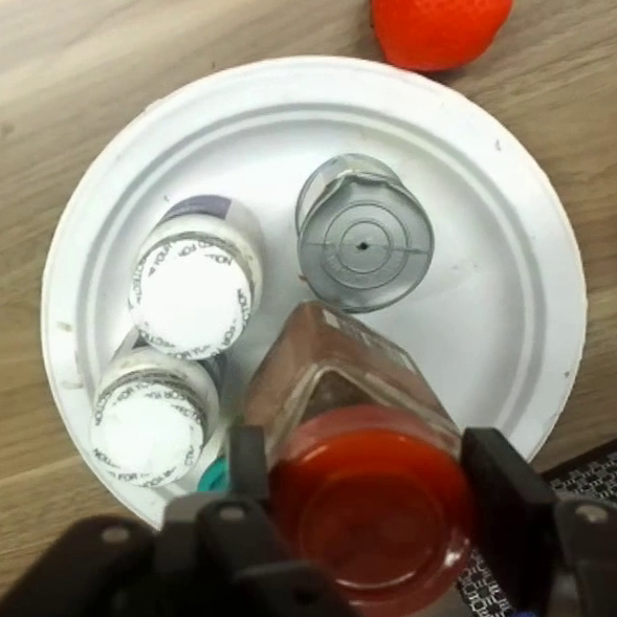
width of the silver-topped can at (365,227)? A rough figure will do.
Approx. 43 mm.

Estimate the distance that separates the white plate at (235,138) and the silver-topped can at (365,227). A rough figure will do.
Approx. 75 mm.

